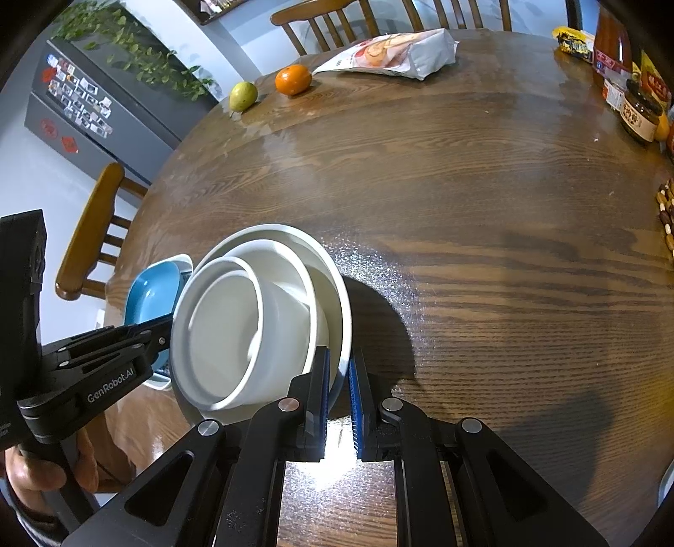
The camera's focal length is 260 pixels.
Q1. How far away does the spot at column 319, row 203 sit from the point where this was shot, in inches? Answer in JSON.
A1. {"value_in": 9}

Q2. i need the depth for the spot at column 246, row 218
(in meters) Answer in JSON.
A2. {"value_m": 0.26}

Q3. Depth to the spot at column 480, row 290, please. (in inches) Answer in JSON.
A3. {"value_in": 6}

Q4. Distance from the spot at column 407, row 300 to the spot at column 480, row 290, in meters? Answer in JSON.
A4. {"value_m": 0.05}

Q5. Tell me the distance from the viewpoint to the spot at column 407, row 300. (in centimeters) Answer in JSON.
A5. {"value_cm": 17}

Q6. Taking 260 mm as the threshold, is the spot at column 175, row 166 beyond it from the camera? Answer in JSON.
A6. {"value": true}

